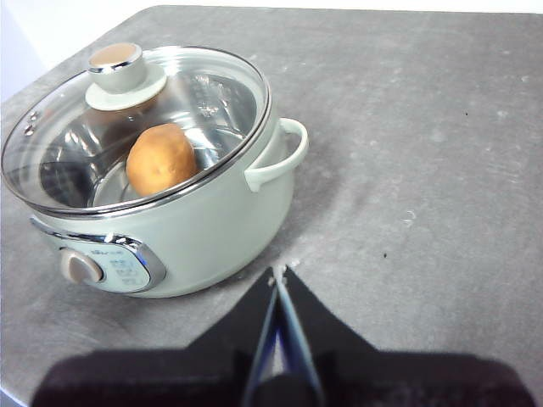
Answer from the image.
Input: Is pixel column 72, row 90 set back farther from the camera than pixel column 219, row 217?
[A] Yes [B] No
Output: [A]
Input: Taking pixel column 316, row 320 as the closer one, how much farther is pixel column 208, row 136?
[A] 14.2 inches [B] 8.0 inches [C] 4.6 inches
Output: [A]
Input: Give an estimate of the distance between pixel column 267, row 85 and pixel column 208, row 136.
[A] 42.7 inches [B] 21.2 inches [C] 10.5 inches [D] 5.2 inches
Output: [D]
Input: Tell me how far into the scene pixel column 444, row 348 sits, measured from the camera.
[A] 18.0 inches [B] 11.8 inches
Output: [B]
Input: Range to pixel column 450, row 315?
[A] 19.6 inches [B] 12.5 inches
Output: [B]
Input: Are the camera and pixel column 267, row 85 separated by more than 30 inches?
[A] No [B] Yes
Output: [A]
